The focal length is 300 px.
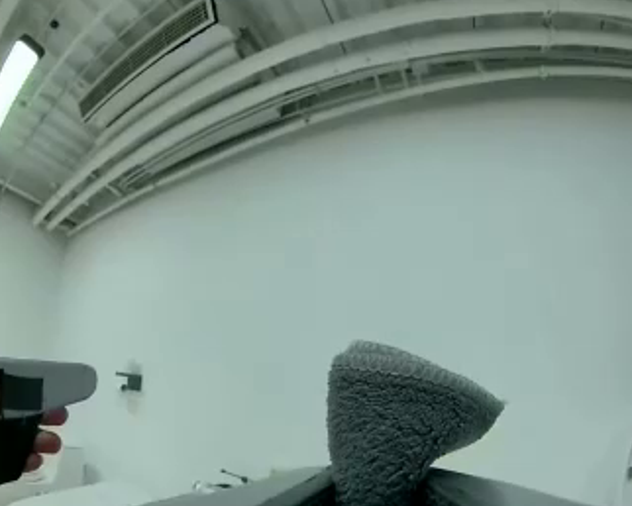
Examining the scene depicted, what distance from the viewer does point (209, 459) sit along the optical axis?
45.76 inches

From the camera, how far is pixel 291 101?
1707 millimetres

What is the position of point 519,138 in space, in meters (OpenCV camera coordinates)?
(0.886, -0.577, 1.161)

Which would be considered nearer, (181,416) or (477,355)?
(477,355)

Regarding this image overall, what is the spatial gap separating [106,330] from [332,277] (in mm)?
1845

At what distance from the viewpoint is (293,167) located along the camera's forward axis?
1.707 metres

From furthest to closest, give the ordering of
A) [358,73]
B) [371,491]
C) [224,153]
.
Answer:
[224,153] > [358,73] > [371,491]

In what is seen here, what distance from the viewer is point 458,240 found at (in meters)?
1.079

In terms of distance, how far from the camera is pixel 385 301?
1.105 metres

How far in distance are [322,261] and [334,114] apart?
86.1 centimetres

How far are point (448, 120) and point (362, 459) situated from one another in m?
1.627

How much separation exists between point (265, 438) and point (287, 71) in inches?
70.46

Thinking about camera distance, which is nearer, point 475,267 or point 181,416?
point 475,267

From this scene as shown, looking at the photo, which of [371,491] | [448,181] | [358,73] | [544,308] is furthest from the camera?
[358,73]

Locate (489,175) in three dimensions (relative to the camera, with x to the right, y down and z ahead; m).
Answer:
(0.717, -0.364, 1.143)

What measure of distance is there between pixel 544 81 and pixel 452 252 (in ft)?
3.885

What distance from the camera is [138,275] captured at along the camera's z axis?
79.99 inches

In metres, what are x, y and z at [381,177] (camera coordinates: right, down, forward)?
(0.298, -0.363, 1.393)

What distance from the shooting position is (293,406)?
1.083 m

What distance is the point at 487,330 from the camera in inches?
34.37

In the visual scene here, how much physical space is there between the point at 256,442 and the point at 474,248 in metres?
1.198

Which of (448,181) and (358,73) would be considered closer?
(448,181)

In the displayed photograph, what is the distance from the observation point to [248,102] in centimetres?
163.5
